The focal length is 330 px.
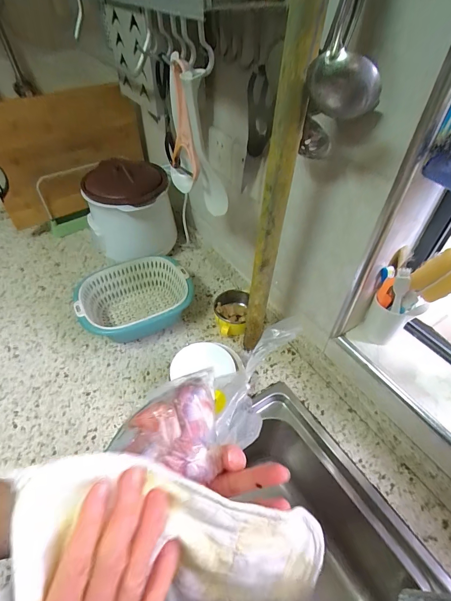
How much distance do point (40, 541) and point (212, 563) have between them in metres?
0.12

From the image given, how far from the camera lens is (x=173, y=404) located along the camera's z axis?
26.2cm

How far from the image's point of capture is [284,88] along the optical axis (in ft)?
1.08

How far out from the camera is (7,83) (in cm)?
79.6

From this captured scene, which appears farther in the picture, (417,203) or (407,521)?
(407,521)

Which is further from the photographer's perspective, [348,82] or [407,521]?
[407,521]

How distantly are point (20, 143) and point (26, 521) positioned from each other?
0.82 m

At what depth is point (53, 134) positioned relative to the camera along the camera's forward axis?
2.483 ft

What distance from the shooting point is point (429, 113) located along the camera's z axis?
32.1 cm

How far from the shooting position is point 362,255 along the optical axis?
0.47 m

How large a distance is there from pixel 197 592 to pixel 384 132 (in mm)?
478

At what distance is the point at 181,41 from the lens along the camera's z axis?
416 mm

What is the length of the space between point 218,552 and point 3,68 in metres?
1.02

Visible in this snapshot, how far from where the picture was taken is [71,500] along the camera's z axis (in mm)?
220

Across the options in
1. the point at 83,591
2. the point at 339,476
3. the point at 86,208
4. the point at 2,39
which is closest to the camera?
the point at 83,591

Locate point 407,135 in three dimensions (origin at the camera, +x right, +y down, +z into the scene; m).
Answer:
(0.192, -0.174, 0.343)

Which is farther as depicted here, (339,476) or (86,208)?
(86,208)

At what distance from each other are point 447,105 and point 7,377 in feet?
2.60

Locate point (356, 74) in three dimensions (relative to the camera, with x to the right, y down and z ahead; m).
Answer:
(0.113, -0.195, 0.279)

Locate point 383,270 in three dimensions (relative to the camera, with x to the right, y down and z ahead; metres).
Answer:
(0.240, -0.045, 0.492)

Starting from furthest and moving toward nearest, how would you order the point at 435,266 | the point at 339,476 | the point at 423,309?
the point at 339,476
the point at 423,309
the point at 435,266

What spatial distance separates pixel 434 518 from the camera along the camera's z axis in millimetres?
482

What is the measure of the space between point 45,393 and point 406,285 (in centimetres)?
63.7
